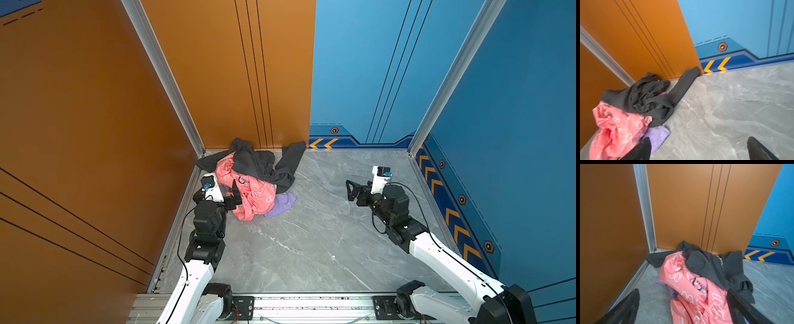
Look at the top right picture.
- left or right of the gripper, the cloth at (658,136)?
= left
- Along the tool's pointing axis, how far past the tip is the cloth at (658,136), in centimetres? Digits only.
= 19.7
